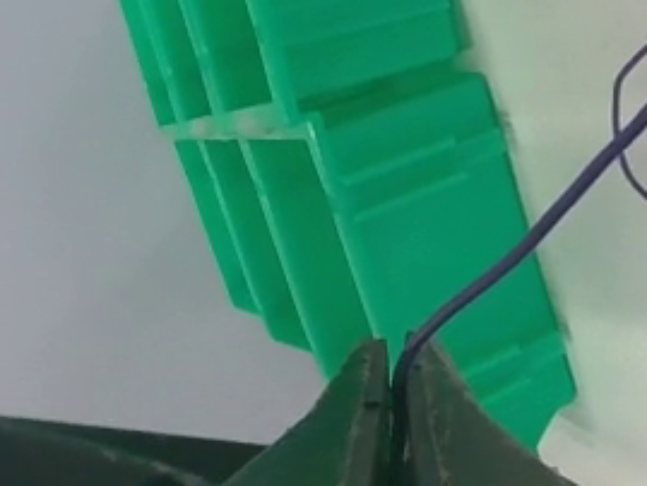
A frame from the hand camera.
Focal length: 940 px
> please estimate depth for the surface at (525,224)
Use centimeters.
Roughly 38.1 centimeters
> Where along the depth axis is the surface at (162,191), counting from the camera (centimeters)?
Roughly 76.7 centimeters
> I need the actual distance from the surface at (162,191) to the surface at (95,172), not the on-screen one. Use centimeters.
Roughly 5.4 centimeters
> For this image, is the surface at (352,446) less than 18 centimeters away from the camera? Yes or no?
Yes
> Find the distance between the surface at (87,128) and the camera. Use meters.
Roughly 0.746 meters
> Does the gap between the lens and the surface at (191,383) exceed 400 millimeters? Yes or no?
Yes
